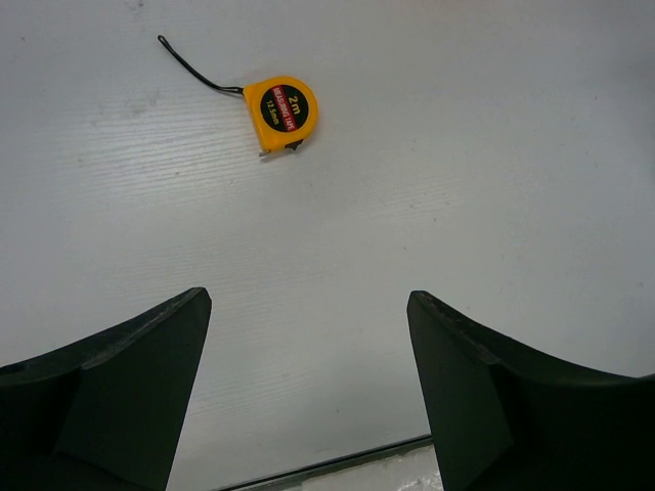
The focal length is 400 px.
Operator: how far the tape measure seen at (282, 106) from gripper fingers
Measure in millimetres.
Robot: 226
